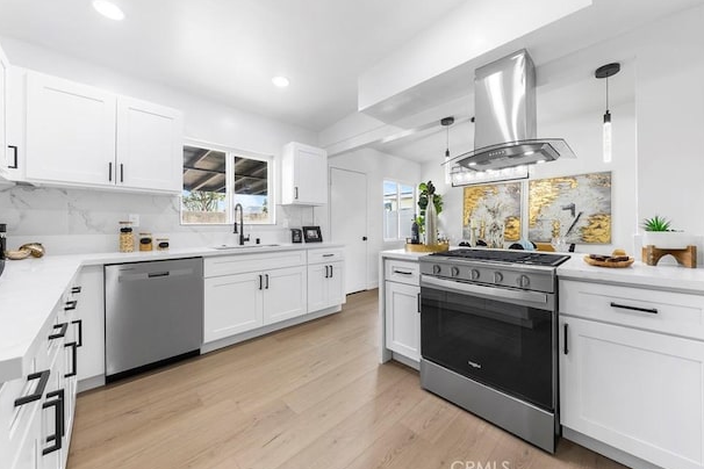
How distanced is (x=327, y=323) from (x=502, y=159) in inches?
101

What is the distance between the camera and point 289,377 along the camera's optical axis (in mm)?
2158

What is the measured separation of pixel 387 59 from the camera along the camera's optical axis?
2.39 m

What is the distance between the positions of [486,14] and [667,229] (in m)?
1.68

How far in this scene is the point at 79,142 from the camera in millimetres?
2145

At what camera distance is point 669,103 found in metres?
1.53

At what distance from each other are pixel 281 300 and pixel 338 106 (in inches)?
95.3

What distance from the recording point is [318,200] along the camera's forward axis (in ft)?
12.7

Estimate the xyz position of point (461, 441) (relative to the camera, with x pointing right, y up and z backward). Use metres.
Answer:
(0.60, -1.13, -1.51)

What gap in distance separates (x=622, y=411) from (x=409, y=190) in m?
5.22

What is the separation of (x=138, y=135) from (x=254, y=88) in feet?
3.88

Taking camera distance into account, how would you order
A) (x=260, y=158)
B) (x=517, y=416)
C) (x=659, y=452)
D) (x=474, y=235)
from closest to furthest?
(x=659, y=452) < (x=517, y=416) < (x=474, y=235) < (x=260, y=158)

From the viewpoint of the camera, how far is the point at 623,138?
12.1 ft

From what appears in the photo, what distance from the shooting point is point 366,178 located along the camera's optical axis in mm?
5116

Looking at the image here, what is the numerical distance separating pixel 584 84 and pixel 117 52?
15.1ft

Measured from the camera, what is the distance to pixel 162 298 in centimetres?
227

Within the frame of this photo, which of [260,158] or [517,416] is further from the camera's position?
[260,158]

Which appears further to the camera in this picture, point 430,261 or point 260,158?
point 260,158

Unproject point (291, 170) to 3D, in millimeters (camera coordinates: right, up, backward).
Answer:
(-798, 849, -3617)

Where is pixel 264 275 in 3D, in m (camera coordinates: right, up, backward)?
(-0.93, -0.44, -2.94)

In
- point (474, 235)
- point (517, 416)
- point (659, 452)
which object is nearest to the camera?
point (659, 452)

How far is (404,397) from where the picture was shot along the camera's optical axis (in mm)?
1900

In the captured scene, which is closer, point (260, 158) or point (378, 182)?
point (260, 158)
